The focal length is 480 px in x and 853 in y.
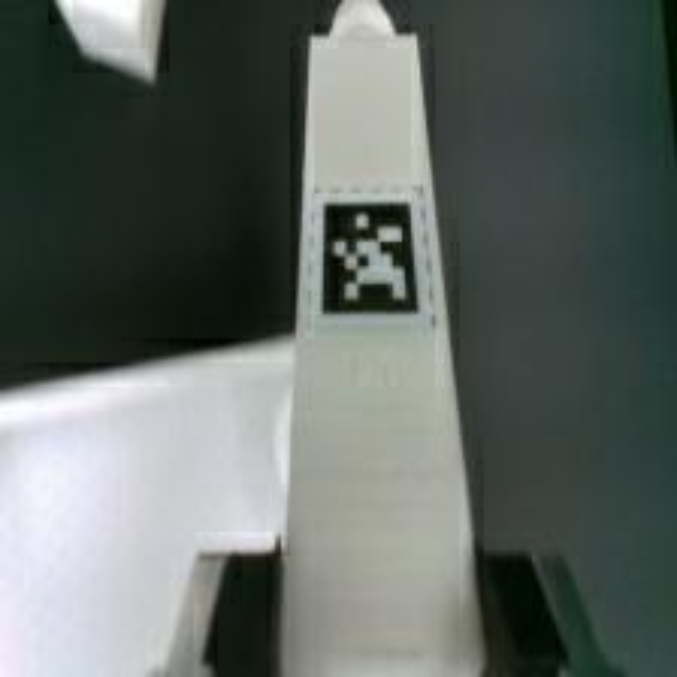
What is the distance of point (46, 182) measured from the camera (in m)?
0.199

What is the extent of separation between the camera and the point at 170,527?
200 millimetres

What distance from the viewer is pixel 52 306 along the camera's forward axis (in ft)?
0.648

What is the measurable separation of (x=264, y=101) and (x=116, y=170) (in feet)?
0.216

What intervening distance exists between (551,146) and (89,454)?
231mm

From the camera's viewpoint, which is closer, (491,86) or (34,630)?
(34,630)

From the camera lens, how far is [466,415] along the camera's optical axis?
23.0 cm

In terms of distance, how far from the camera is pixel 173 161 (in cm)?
21.0

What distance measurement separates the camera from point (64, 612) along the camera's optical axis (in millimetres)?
191

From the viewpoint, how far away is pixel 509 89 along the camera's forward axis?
0.243 m

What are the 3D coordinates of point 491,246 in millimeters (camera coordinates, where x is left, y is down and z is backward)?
(-73, -24, -237)

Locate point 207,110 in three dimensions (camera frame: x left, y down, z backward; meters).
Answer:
(0.061, -0.056, -0.214)

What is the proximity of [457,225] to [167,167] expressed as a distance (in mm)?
136

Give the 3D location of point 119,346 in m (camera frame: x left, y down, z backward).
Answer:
(0.094, 0.003, -0.201)

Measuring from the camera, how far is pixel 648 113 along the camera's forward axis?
10.14 inches

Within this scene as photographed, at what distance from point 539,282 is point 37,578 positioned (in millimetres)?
236

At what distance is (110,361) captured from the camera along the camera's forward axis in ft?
0.657

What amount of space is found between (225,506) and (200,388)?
30mm

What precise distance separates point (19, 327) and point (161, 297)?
55mm

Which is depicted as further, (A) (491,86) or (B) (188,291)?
(A) (491,86)

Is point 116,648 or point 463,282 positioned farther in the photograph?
point 463,282
